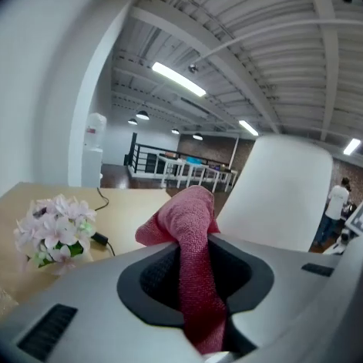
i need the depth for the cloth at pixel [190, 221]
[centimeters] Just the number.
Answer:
9.7
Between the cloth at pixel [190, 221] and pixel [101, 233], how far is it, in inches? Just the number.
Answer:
17.5
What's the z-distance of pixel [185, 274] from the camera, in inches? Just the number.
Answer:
3.2
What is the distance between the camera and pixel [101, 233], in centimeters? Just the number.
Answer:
37.6
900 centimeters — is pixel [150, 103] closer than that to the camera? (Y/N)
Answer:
Y
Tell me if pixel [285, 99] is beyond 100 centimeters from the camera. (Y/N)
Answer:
Y
